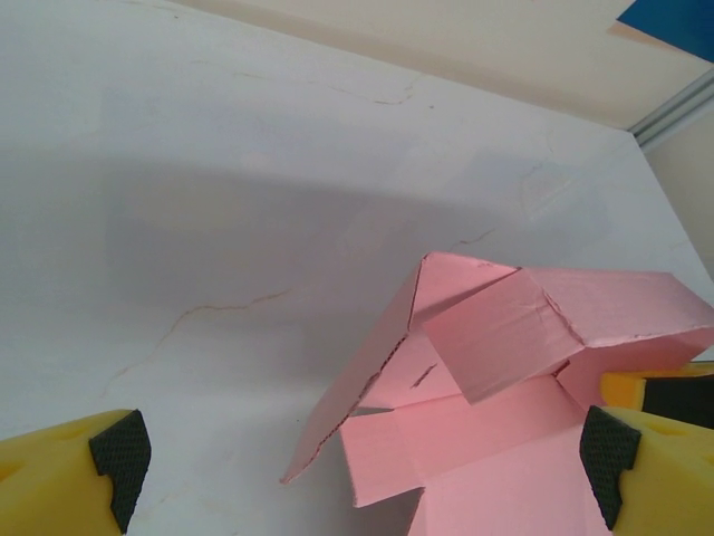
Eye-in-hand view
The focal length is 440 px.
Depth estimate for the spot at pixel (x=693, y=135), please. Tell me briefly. Estimated at 695 millimeters.
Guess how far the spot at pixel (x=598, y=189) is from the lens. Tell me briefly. It's roughly 587 millimeters from the lens.
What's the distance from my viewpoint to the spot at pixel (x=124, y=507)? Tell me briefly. Roughly 86 millimeters from the viewpoint.
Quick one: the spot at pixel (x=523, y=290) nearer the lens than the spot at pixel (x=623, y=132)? Yes
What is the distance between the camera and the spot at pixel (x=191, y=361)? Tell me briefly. 264 millimeters, roughly.
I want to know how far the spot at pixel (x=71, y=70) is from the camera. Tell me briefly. Close to 313 millimeters.
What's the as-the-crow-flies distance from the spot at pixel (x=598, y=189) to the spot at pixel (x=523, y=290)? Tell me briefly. The distance is about 526 millimeters.
